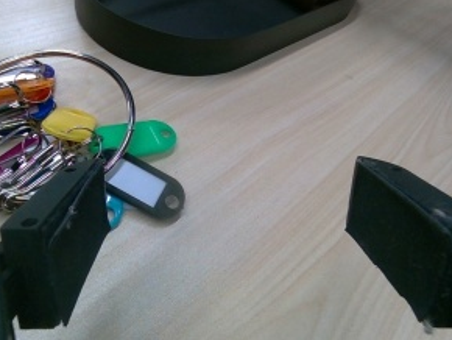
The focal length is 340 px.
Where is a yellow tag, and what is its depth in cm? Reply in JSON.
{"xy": [69, 123], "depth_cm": 16.6}
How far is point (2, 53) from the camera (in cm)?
20.4
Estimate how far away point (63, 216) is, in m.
0.072
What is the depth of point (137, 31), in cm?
20.2
